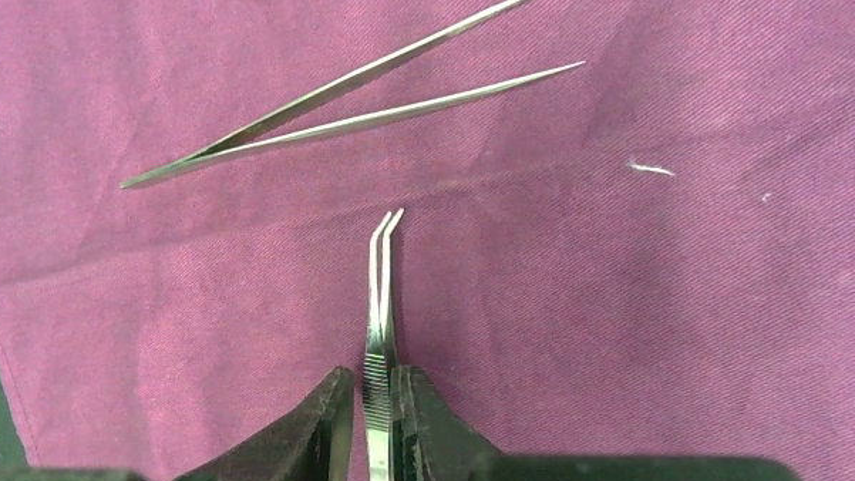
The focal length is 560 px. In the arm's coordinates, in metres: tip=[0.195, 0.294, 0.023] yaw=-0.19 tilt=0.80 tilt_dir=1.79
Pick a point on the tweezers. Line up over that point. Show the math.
Tweezers: at (236, 144)
Where the gripper would land: (374, 373)
Gap right in the picture: about -0.041 m
Gap up in the picture: about 0.061 m
Picture right, in the arm's axes = (cos(yaw), sin(yaw)) = (cos(-0.19), sin(-0.19)) = (0.982, -0.189)
Picture up, in the arm's axes = (-sin(yaw), cos(yaw)) = (0.189, 0.982)
Move = gap right * picture right + gap up * picture up = -0.041 * (0.982, -0.189) + 0.061 * (0.189, 0.982) = (-0.029, 0.068) m
Target = tip + move = (0.195, 0.294) + (-0.029, 0.068) = (0.166, 0.362) m
Distance to move = sqrt((-0.029)^2 + 0.068^2) = 0.074 m
Lined up before moving (within 0.02 m)? 0.074 >= 0.02, so no
